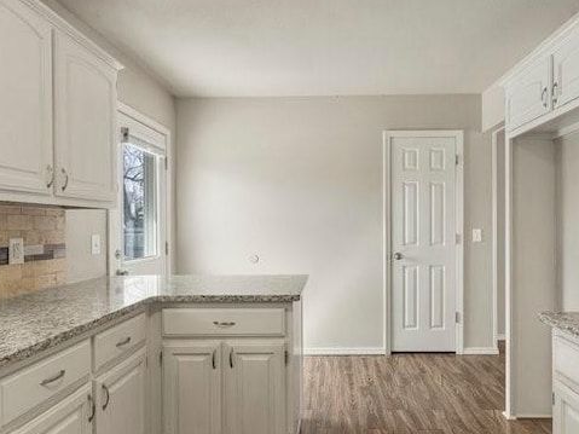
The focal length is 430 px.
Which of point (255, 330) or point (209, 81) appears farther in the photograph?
point (209, 81)

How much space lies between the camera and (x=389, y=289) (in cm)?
398

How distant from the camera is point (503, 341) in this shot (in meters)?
4.46

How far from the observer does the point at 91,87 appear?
2.23 m

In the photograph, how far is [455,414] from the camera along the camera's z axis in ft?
8.91

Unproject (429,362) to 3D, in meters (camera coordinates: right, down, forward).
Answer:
(1.25, 1.29, 3.73)

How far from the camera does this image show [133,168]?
11.3 ft

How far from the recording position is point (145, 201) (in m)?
3.72

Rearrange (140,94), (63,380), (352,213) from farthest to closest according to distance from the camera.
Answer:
1. (352,213)
2. (140,94)
3. (63,380)

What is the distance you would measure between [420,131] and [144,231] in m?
2.59

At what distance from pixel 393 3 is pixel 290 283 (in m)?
1.63

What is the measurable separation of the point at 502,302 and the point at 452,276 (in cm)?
93

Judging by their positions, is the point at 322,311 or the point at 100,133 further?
the point at 322,311

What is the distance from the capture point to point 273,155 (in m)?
4.15

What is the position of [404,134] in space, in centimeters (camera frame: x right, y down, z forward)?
(108, -77, 400)

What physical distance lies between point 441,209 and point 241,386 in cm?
266

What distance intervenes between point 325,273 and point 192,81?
205 cm

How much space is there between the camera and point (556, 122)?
7.59ft

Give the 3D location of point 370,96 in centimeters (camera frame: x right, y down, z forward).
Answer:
(76, -113, 405)

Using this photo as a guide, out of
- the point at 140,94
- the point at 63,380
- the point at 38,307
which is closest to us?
the point at 63,380

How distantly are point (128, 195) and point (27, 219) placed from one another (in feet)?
3.78

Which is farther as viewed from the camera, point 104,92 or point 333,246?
point 333,246

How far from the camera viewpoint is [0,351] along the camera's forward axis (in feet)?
4.03
